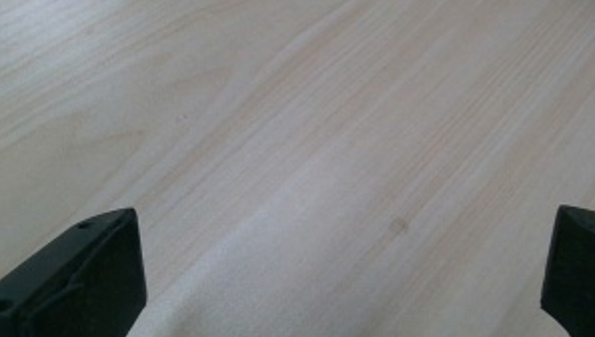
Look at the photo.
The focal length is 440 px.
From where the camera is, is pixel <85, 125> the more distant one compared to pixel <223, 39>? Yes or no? No
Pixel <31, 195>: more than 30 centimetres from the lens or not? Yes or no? No
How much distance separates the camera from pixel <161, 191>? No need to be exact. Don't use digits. Fourteen centimetres
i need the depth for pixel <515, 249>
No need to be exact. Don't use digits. Fourteen centimetres
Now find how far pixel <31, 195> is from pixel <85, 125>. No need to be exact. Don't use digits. Three centimetres
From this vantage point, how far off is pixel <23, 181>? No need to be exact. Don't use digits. Fourteen centimetres
